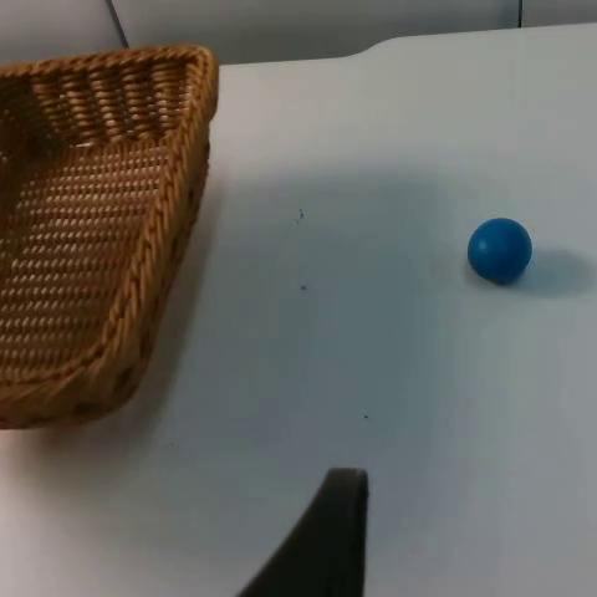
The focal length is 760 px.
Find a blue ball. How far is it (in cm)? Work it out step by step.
Pixel: (500, 249)
Edges: (499, 218), (499, 285)
Span in pixels = 285 - 218 = 67 px
Actual span ~ 4.4 cm
Depth = focal length * actual span / span in pixels = 760 * 4.4 / 67 = 49.9 cm
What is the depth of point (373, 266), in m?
0.532
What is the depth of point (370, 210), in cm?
57.0
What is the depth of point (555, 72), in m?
0.664
